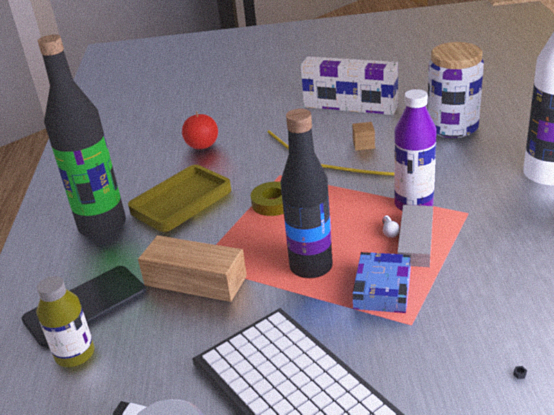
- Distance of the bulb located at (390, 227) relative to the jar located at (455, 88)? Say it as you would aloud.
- thirty-one centimetres
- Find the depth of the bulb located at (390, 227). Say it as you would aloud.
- ninety-nine centimetres
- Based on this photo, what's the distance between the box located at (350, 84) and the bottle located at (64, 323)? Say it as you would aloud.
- seventy-one centimetres
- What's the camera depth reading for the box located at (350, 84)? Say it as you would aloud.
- one hundred thirty-one centimetres
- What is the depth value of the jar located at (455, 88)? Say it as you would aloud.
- one hundred sixteen centimetres
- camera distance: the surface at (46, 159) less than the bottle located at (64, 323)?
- nope
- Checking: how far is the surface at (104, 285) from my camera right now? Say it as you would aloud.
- ninety-seven centimetres
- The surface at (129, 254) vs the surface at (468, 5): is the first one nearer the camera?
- yep
